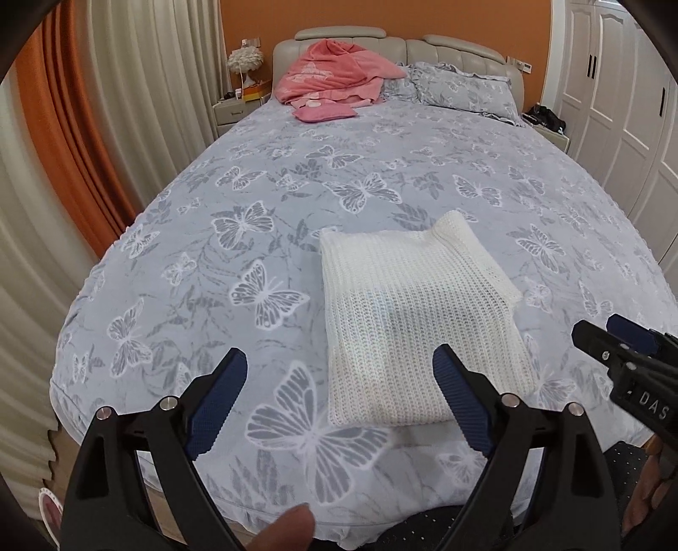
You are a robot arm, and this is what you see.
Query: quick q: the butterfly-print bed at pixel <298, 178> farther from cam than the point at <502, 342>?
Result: yes
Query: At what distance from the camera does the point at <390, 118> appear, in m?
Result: about 0.932 m
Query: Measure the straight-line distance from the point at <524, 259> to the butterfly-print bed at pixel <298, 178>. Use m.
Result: about 0.522 m
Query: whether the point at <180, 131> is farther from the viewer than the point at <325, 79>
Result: yes
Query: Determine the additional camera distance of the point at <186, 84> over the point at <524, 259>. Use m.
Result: about 0.789 m
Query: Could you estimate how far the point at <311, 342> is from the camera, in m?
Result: about 0.318 m
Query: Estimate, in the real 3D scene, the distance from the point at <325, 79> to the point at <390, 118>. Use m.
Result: about 0.513 m
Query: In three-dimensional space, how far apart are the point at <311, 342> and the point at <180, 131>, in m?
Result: about 1.742 m
